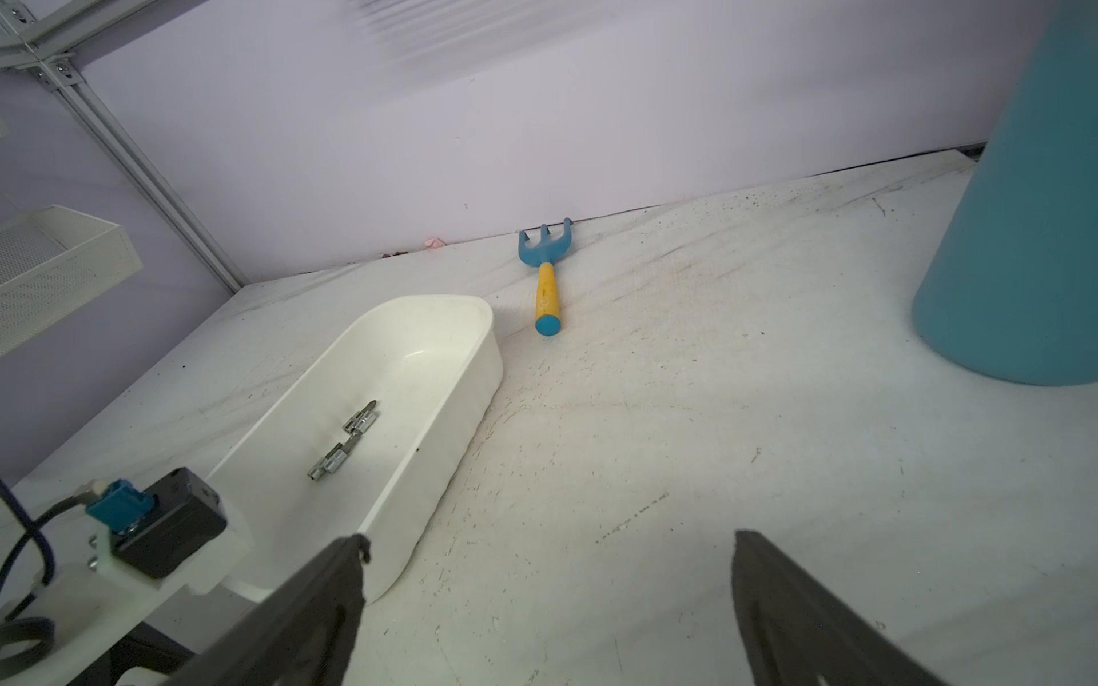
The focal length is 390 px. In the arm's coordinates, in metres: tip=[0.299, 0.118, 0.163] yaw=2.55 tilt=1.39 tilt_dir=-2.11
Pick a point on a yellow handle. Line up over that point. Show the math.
Yellow handle: pixel (546, 324)
Spot straight below the gripper: below the picture
Offset right in the picture ≈ -0.033 m
Offset up in the picture ≈ 0.264 m
Picture right, in the arm's axes = (cos(yaw), sin(yaw)) = (cos(2.55), sin(2.55)) = (-0.830, 0.558)
Picture up, in the arm's axes = (-sin(yaw), cos(yaw)) = (-0.558, -0.830)
Move = offset right × picture right + offset up × picture up = -0.033 × (-0.830, 0.558) + 0.264 × (-0.558, -0.830) = (-0.120, -0.238) m
Target = tip + move = (0.299, 0.118) + (-0.120, -0.238) = (0.179, -0.120) m
Distance to move = √((-0.120)² + (-0.238)²) = 0.267 m
Lined up already (within 0.02 m)? 0.267 ≥ 0.02, so no
